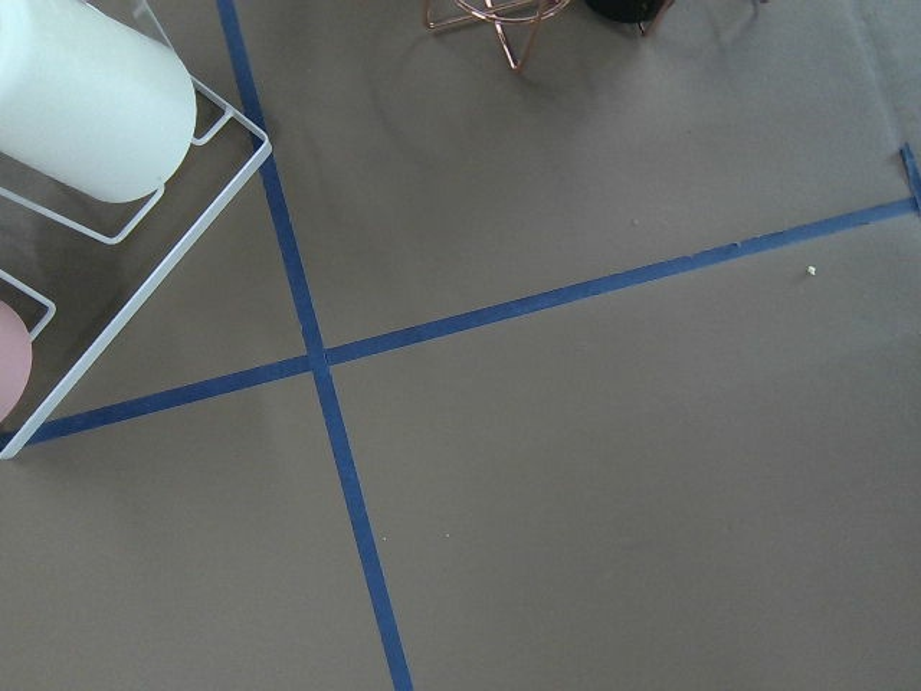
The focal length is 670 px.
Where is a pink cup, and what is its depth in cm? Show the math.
Position in the image: (15, 334)
Endpoints: (15, 313), (15, 405)
Span in pixels = 405 - 313 = 92 px
True span ≈ 4.3 cm
Distance = focal length · true span / span in pixels = 670 · 4.3 / 92 = 31.3 cm
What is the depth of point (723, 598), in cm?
39.3
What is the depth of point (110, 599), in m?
0.357
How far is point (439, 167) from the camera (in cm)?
40.2
